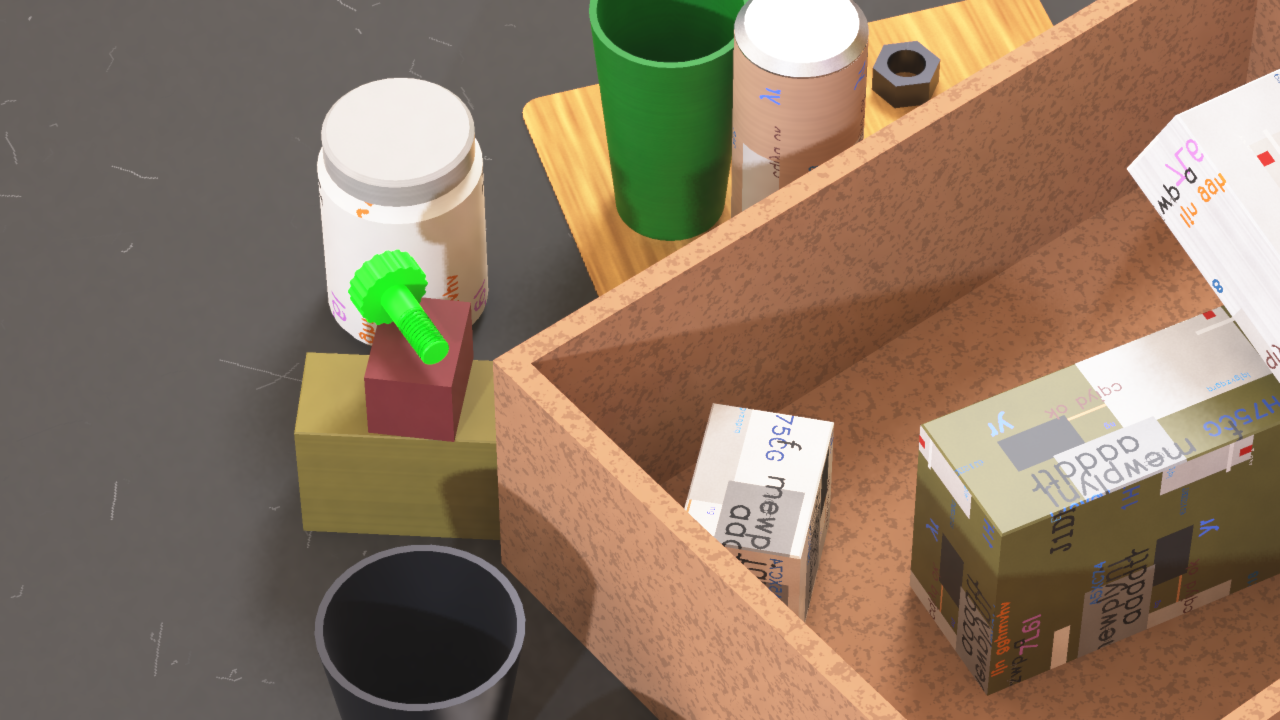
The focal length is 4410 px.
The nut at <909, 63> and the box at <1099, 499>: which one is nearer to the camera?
box
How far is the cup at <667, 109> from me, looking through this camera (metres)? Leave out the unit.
1.77
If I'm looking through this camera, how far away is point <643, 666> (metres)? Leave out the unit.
1.66
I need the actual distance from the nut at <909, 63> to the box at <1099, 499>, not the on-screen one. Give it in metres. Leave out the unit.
0.34
